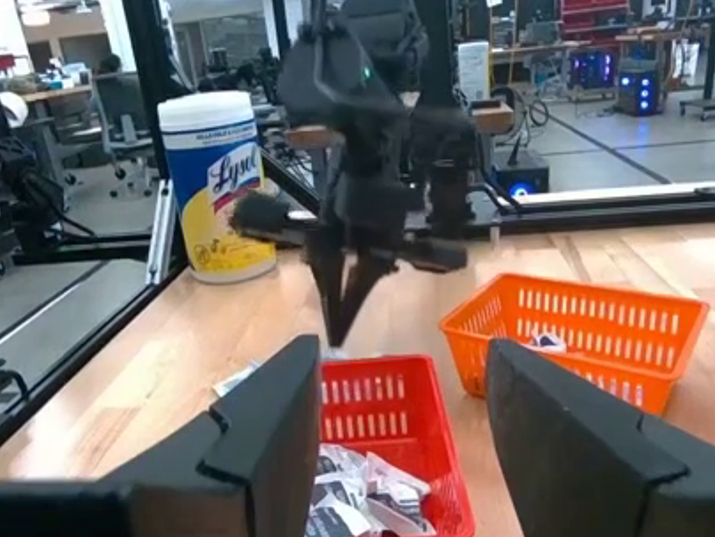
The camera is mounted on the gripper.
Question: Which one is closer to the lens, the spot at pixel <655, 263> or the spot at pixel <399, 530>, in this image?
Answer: The spot at pixel <399, 530> is closest.

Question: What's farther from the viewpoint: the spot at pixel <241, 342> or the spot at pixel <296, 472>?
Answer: The spot at pixel <241, 342>, it's more distant.

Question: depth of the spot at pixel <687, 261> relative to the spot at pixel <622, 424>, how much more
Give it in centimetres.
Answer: 57.8 cm more distance.

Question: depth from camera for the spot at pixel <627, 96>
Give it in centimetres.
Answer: Depth: 434.6 cm.

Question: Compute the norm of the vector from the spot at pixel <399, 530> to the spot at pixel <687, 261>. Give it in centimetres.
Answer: roughly 51.8 cm

